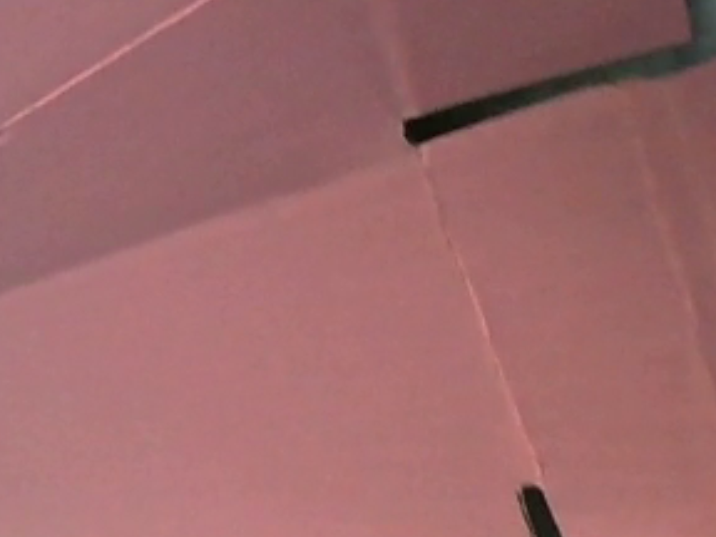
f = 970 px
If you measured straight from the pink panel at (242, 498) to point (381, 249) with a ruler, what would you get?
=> 64 mm
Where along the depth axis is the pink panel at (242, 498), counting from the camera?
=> 175 mm
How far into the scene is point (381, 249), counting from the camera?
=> 135 mm
